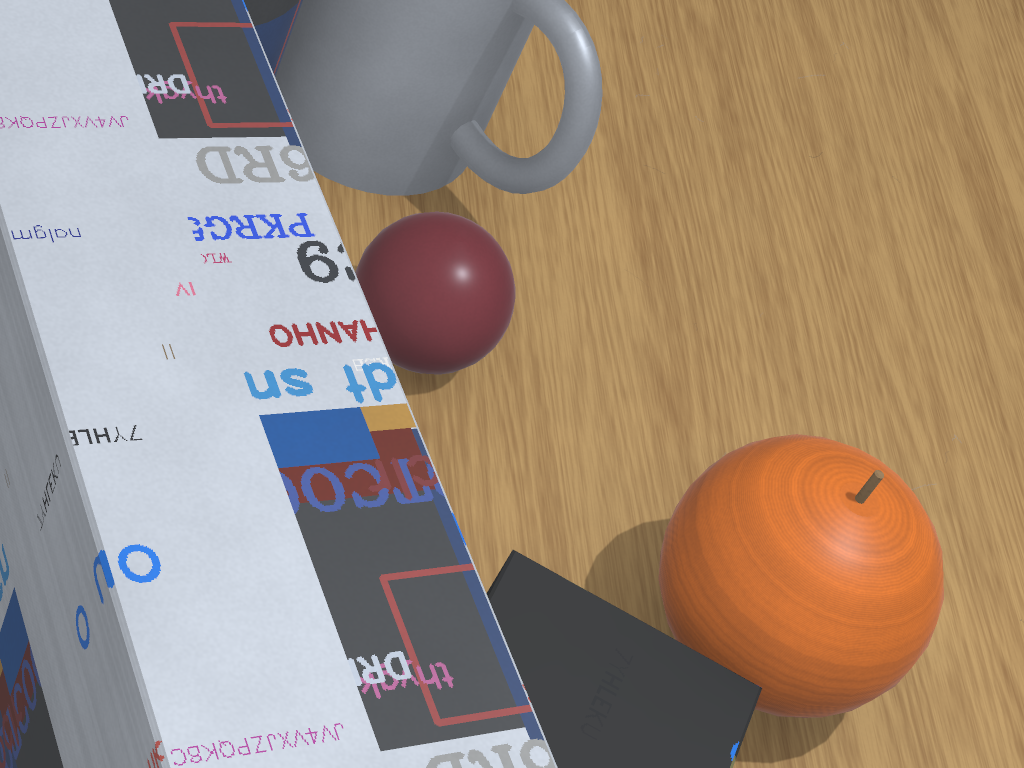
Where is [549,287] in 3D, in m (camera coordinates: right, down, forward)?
(0.011, -0.028, 0.614)

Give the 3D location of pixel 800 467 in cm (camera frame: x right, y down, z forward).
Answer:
(6.9, 2.0, 51.2)

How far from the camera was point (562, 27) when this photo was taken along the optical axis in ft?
1.842

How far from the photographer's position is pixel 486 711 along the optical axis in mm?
315

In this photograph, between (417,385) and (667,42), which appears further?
(667,42)

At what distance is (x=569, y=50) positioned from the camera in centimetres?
56.2

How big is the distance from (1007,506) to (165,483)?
36.0 centimetres

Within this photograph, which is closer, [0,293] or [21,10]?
[0,293]

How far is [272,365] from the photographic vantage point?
343 mm

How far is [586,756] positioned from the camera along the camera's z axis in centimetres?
47.9

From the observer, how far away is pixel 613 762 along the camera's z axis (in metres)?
0.480

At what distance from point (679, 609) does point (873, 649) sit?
47mm

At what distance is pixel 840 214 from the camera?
2.238 ft

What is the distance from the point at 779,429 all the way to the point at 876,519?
10.5cm

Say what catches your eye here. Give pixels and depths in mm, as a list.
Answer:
- ball (437, 291): 544 mm

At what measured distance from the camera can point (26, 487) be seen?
0.340 metres

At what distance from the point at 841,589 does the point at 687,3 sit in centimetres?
28.9
